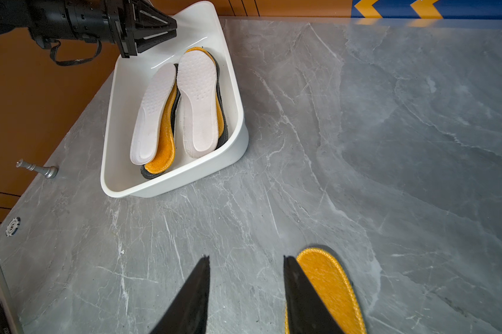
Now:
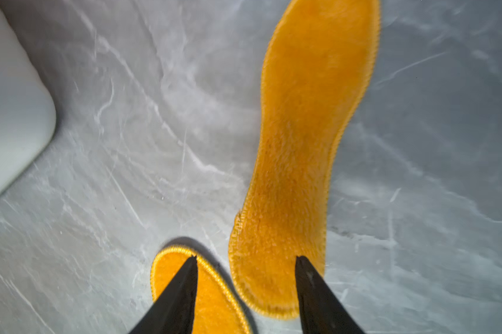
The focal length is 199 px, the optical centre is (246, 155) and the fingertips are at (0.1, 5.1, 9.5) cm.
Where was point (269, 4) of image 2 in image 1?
[407, 124]
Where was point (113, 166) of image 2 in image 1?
[269, 188]
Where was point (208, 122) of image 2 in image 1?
[345, 182]
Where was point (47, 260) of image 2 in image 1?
[203, 232]
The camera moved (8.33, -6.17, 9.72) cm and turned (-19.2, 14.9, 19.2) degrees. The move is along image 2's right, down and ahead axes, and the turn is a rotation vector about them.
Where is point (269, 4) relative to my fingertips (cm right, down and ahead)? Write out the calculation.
Same point in image 1: (407, 124)
Lens distortion: small
Without the rotation = (407, 124) rotated by (19.2, -14.9, -19.2) degrees = (323, 16)
Disparity in x = 323 - 269 = 54 px
Pixels from centre = 323 - 246 = 77 px
Depth = (focal length * move right - pixels from centre * move ahead) / disparity = (199 * 8.33 - 77 * 9.72) / 54 = (1657.67 - 748.44) / 54 = 909.23 / 54 = 16.8 cm
Right of the camera: about 2.0 cm
Down from the camera: about -11.9 cm
Offset = (right, down, depth) - fingertips = (2.0, -11.9, 16.8) - (0.1, 5.1, 9.5) = (1.9, -17.0, 7.3) cm
Would closing now pinch that exact spot? no
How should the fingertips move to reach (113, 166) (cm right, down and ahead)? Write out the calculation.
Same point in image 1: (269, 188)
Lens distortion: small
Without the rotation = (269, 188) rotated by (19.2, -14.9, -19.2) degrees = (216, 121)
Disparity in x = 216 - 113 = 103 px
Pixels from centre = 216 - 246 = -30 px
Depth = (focal length * move right - pixels from centre * move ahead) / disparity = (199 * 8.33 - (-30) * 9.72) / 103 = (1657.67 - (-291.6)) / 103 = 1949.27 / 103 = 18.9 cm
Right of the camera = (x - centre x) * depth / focal length = (113 - 246) * 18.9 / 199 = -12.6 cm
Down from the camera = (y - centre y) * depth / focal length = (166 - 155) * 18.9 / 199 = 1.0 cm
Offset = (right, down, depth) - fingertips = (-12.6, 1.0, 18.9) - (0.1, 5.1, 9.5) = (-12.7, -4.1, 9.4) cm
Would closing now pinch that exact spot? no
